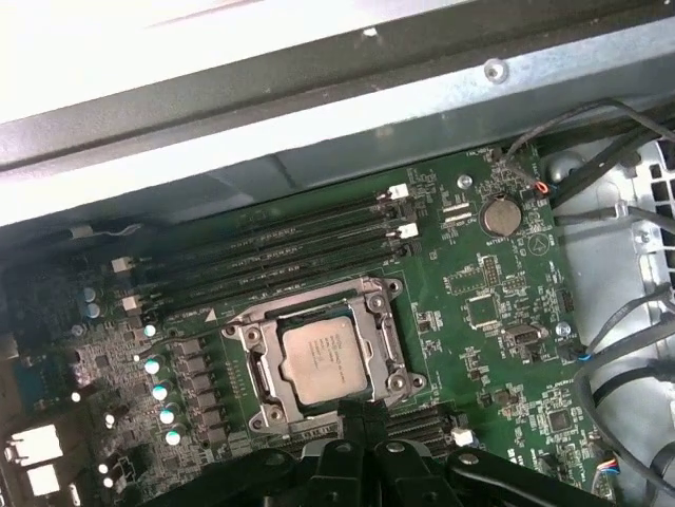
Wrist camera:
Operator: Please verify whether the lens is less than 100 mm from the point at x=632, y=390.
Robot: No.
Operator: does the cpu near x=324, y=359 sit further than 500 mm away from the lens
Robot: No.
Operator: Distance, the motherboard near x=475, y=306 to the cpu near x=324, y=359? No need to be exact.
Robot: 91 mm.
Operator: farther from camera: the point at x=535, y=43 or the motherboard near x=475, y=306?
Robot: The motherboard near x=475, y=306.
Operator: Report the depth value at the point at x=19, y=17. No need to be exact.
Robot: 245 mm.
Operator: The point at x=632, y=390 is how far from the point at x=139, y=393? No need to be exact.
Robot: 296 mm.
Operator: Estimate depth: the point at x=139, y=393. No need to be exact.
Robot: 237 mm.
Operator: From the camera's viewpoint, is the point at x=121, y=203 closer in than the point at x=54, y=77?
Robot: Yes.
